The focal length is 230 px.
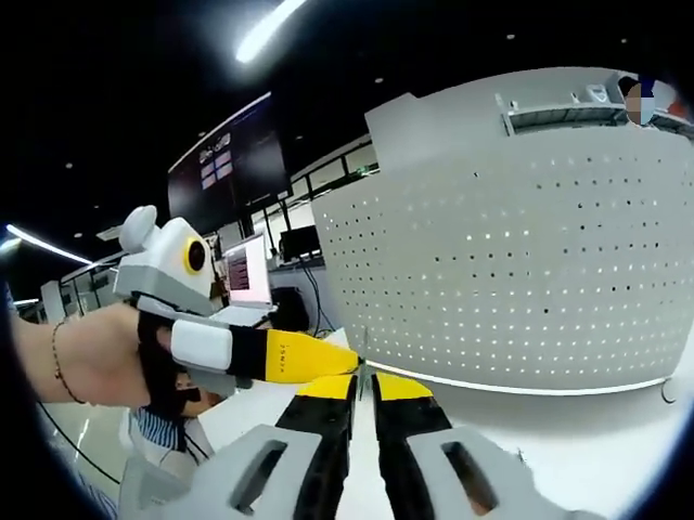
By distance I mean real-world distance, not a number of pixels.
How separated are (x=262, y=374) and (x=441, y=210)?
27.6cm

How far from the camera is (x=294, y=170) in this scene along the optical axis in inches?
170.87

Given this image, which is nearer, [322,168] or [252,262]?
[252,262]

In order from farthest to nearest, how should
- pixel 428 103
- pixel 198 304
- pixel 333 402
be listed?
1. pixel 428 103
2. pixel 198 304
3. pixel 333 402

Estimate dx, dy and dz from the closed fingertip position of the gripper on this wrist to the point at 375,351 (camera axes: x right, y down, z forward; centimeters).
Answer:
(1.9, 12.3, 32.8)

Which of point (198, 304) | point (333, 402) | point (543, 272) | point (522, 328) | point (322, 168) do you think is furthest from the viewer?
point (322, 168)

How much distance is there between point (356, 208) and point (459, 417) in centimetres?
38.0

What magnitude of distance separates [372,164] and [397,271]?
374.5 cm

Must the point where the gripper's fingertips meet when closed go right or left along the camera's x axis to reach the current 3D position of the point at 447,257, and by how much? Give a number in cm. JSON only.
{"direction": "right", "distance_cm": 10.7}

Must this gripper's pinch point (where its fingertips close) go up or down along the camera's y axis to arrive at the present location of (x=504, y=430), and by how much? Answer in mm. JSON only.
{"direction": "down", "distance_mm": 174}

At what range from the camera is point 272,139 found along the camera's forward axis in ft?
1.719

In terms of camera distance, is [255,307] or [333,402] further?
[255,307]

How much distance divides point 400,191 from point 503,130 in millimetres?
2655

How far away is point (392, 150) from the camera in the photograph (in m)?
2.761

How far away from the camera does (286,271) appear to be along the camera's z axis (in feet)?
8.622

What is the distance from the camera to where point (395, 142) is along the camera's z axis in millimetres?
2706

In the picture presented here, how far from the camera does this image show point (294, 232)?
113.27 inches

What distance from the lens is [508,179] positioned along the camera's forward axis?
0.215 meters

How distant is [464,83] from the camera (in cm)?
193.0

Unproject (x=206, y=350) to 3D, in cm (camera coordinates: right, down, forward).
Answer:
(-7.2, 3.9, 8.3)

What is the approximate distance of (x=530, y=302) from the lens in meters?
0.235

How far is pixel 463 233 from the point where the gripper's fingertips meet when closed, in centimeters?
21.5

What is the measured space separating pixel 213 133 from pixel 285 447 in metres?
0.857

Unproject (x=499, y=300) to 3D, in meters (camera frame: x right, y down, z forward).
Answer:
(0.185, 0.046, 0.264)

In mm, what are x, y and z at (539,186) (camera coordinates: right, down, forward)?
(204, -91, 192)

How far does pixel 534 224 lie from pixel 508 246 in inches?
1.76

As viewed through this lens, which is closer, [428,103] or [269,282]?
[269,282]
